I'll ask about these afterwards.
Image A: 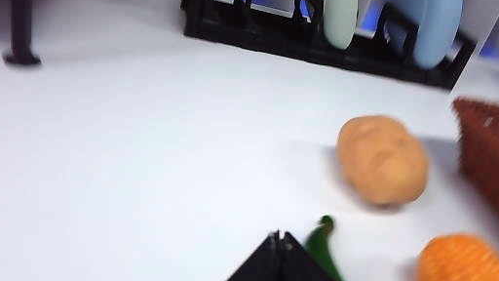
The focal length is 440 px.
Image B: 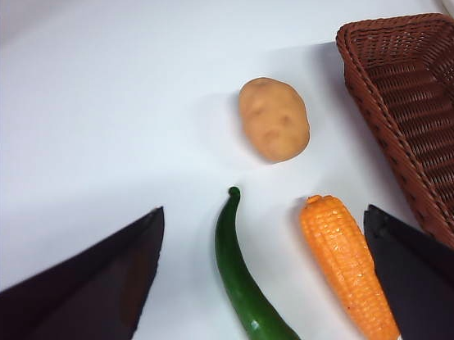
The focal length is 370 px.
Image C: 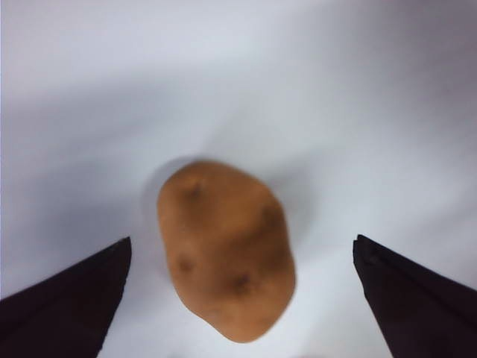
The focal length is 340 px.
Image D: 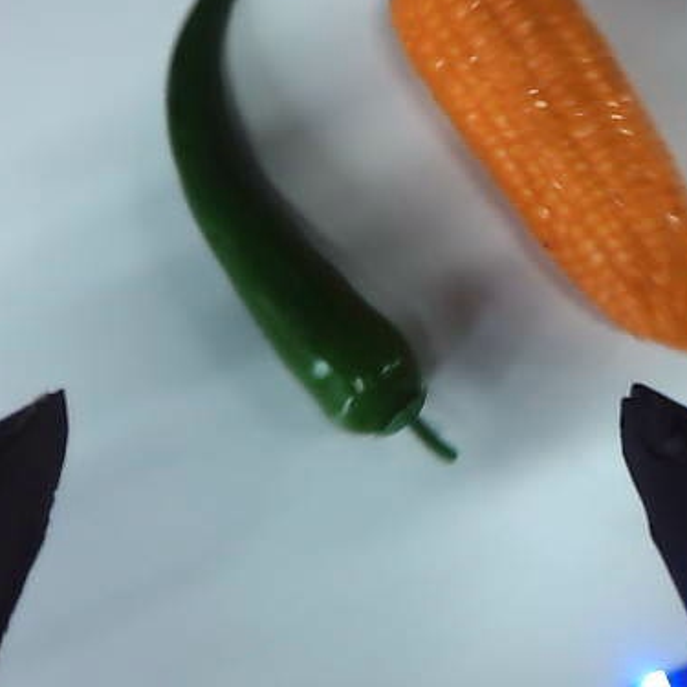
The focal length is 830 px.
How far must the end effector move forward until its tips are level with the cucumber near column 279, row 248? around 10.6 cm
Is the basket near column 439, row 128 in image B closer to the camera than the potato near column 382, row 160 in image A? no
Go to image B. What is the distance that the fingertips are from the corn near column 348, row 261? around 19.5 cm
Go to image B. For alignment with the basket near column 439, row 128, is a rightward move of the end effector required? yes
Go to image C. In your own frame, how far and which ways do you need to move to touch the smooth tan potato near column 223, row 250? 0.9 cm left / 1.5 cm down / 2.2 cm forward
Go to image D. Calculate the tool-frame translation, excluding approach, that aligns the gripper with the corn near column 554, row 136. 5.4 cm right / 2.3 cm up
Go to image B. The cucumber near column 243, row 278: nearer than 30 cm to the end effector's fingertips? yes
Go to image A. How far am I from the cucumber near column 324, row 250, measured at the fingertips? around 15.4 cm
